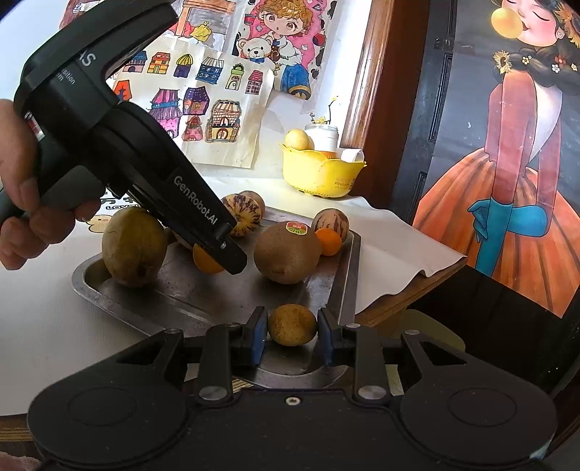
Figure out whether the tray at pixel [203, 294] or the small brownish-yellow fruit at pixel [292, 324] is nearer the camera.
Options: the tray | the small brownish-yellow fruit
Answer: the small brownish-yellow fruit
Figure out whether pixel [349, 76] or pixel [408, 288] is nearer the camera.
Options: pixel [349, 76] | pixel [408, 288]
Answer: pixel [408, 288]
Figure out whether pixel [354, 148] or pixel [235, 140] is nearer the camera.
Options: pixel [354, 148] | pixel [235, 140]
Answer: pixel [235, 140]
Figure out whether pixel [336, 236] or pixel [497, 183] is nearer the camera.
Options: pixel [336, 236] | pixel [497, 183]
Answer: pixel [336, 236]
What's the as-the-crow-flies distance from the tray at pixel [203, 294] to the small brownish-yellow fruit at pixel [292, 324]?
Options: 17 cm | 9 cm | 5 cm
Answer: 9 cm
How far off is pixel [288, 137] from whoever took this picture?
Options: 34 cm | 55 cm
Answer: 55 cm
